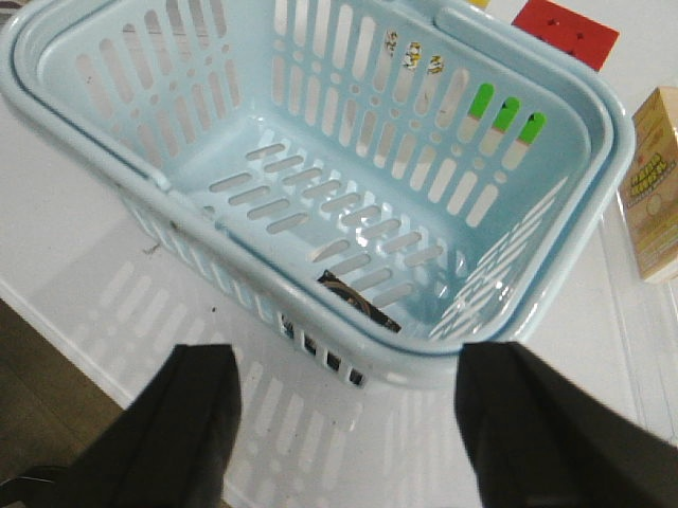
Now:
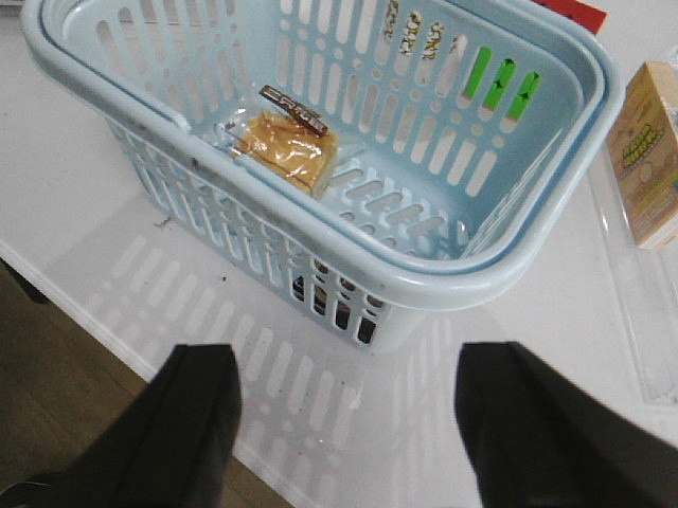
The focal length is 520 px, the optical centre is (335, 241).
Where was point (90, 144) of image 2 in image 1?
hidden
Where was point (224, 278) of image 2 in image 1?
[213, 309]
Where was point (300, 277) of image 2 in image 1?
[289, 323]
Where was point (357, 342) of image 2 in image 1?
[349, 383]
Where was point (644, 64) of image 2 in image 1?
[657, 89]
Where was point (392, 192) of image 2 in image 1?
[390, 218]
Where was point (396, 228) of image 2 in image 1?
[393, 257]
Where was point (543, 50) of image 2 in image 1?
[549, 90]
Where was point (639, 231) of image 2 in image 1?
[645, 265]
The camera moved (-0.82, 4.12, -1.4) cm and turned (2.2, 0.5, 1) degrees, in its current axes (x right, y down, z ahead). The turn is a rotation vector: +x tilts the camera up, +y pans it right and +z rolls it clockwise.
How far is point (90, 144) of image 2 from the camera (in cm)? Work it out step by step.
Match in image 1: hidden, so can't triangulate
Depth ≈ 47.9 cm
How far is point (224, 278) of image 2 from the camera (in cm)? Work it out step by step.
Match in image 1: (213, 309)
Lens distortion: small
Corrected for the turn = (213, 309) rotated by (-2.2, -0.5, -1) degrees = (209, 332)
Shift in y = 332 − 278 = 54 px
Pixels from centre = 332 − 241 = 91 px
Depth = (focal length × move down − pixels from centre × move ahead) / shift = (520 × 4.12 − 91 × (-1.4)) / 54 = (2142.4 − (-127.4)) / 54 = 2269.8 / 54 = 42.0 cm
